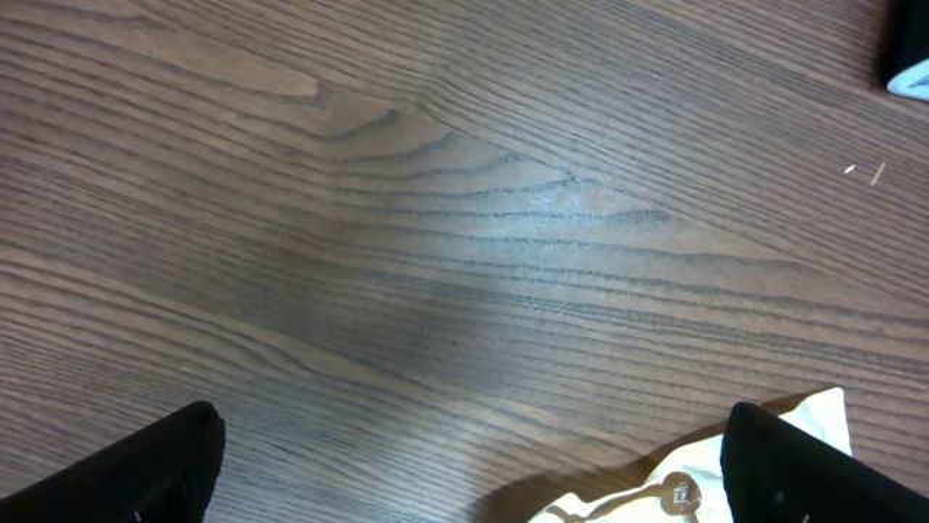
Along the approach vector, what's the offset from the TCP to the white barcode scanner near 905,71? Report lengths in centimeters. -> Approximately 17.9 centimeters
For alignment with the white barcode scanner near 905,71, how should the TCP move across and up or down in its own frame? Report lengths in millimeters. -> Right: 217 millimeters, up: 55 millimeters
